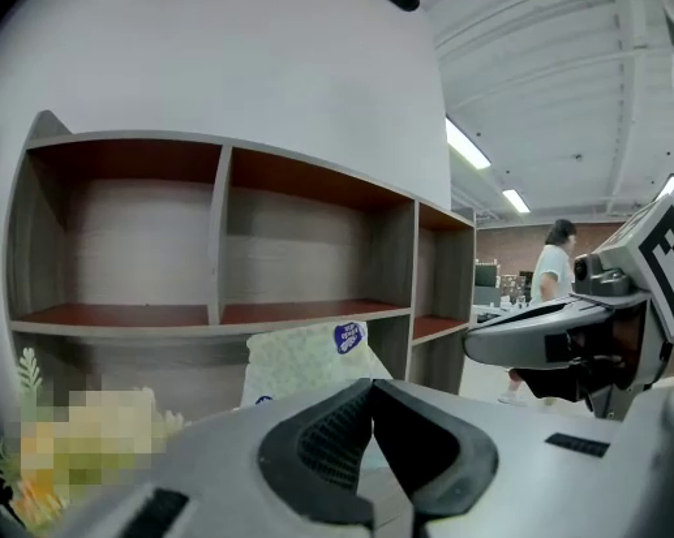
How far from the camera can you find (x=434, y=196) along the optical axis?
22.21 inches

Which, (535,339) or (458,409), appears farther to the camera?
(535,339)

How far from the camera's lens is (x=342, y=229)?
16.32 inches

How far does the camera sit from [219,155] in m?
0.216

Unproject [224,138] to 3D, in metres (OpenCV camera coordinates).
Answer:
(-0.130, -0.147, 0.195)

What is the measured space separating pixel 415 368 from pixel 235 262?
546 millimetres

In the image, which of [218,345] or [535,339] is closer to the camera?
[535,339]

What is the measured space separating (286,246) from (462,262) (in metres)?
0.450

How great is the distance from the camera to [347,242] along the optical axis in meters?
0.421

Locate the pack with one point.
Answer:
(304, 357)

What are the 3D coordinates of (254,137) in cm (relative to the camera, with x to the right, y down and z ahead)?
(-15.8, -24.3, 32.9)

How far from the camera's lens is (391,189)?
30.6cm

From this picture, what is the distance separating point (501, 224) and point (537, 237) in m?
0.949

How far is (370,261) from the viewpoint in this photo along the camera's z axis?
17.55 inches

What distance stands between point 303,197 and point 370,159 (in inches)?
8.21

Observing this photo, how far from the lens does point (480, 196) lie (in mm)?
3265

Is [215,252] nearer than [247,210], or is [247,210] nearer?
[215,252]

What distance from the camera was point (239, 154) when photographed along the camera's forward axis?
217mm
